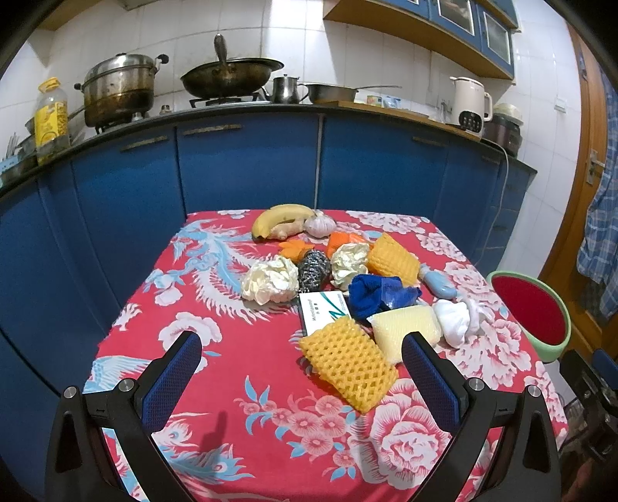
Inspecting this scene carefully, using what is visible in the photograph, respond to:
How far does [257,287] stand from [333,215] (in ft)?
0.999

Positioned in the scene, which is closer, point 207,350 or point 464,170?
point 207,350

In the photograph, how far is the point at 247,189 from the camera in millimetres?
613

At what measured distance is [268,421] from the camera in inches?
6.44

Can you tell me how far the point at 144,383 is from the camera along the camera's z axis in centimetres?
6.4

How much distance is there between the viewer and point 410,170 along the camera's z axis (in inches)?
26.66

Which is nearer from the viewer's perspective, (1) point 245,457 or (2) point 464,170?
(1) point 245,457

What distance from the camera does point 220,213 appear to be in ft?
1.687

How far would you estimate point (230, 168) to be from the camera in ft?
1.874

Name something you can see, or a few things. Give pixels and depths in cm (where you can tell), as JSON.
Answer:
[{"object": "yellow foam net", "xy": [348, 365]}, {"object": "crumpled paper", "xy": [270, 284], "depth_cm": 25.5}]

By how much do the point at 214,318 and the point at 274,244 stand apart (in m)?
0.181

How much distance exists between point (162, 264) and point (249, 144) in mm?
382

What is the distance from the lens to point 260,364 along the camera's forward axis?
21.2cm

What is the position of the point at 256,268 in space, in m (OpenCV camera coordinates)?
(-0.055, 0.006, 0.272)

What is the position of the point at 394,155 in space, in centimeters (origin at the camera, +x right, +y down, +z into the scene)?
(27.4, -33.2, 63.8)

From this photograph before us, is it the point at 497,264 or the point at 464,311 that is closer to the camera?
the point at 464,311

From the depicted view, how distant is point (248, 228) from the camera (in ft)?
1.476

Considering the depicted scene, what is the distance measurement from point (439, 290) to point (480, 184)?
2.672 ft
